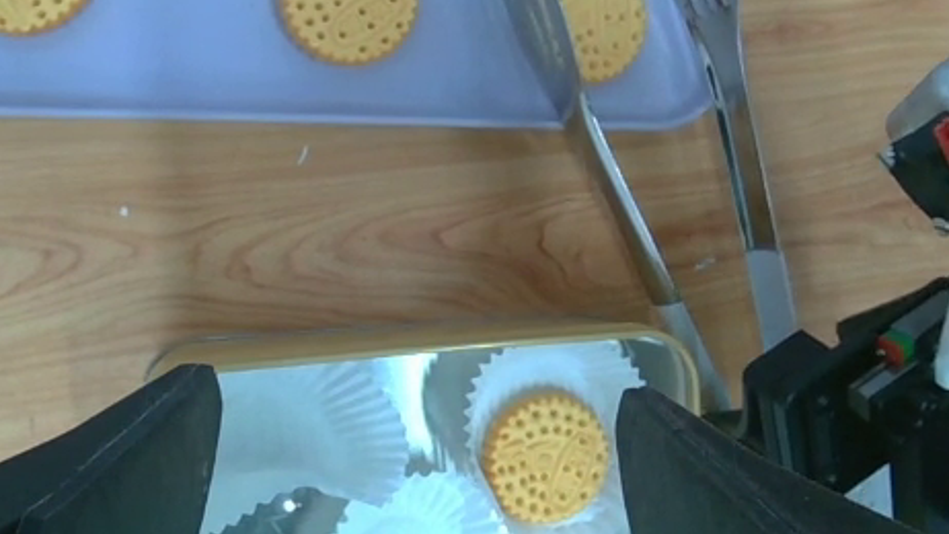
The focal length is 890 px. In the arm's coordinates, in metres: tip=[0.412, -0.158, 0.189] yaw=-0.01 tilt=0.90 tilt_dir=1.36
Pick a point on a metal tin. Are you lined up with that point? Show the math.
Metal tin: pixel (395, 344)
Spot straight below the gripper: (315, 342)
Error right in the image ≈ 0.025 m
Error up in the image ≈ 0.000 m
Image right, in the arm's axes = (cos(yaw), sin(yaw)) = (cos(-0.01), sin(-0.01)) = (1.000, -0.010)
Image up, in the arm's axes = (-sin(yaw), cos(yaw)) = (0.010, 1.000)
Move = error right * image right + error up * image up = 0.025 * (1.000, -0.010) + 0.000 * (0.010, 1.000) = (0.025, 0.000) m
Target = tip + move = (0.412, -0.158) + (0.025, 0.000) = (0.437, -0.158) m
Distance to move = sqrt(0.025^2 + 0.000^2) = 0.025 m
Lined up (within 0.02 m)? 0.025 >= 0.02, so no
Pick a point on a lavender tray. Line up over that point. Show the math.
Lavender tray: pixel (148, 50)
Spot straight below the gripper: (315, 342)
Error right in the image ≈ -0.053 m
Error up in the image ≈ 0.095 m
Image right, in the arm's axes = (cos(yaw), sin(yaw)) = (cos(-0.01), sin(-0.01)) = (1.000, -0.010)
Image up, in the arm's axes = (-sin(yaw), cos(yaw)) = (0.010, 1.000)
Move = error right * image right + error up * image up = -0.053 * (1.000, -0.010) + 0.095 * (0.010, 1.000) = (-0.052, 0.096) m
Target = tip + move = (0.412, -0.158) + (-0.052, 0.096) = (0.360, -0.062) m
Distance to move = sqrt((-0.052)^2 + 0.096^2) = 0.109 m
Lined up already (within 0.02 m)? 0.109 >= 0.02, so no
